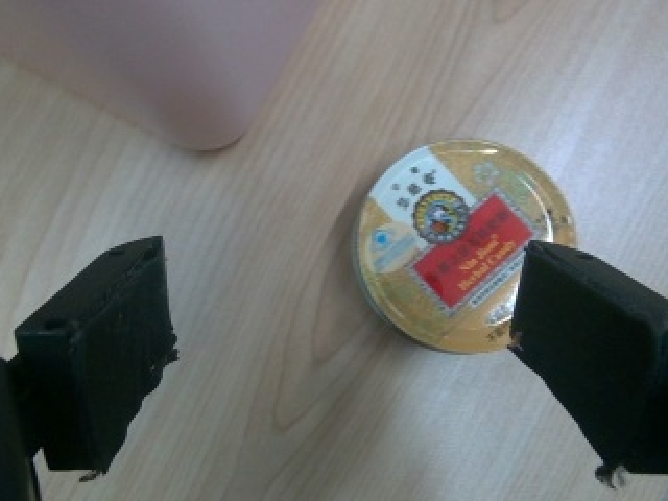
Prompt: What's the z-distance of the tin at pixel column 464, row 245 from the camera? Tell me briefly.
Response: The camera sees the tin at pixel column 464, row 245 at a depth of 0.149 m.

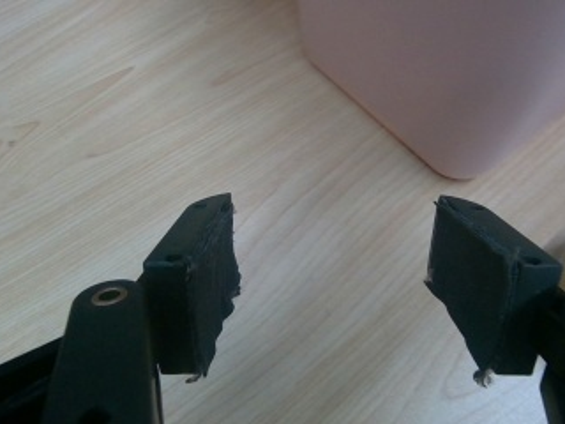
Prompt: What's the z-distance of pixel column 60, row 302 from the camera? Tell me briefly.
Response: The camera sees pixel column 60, row 302 at a depth of 0.206 m.

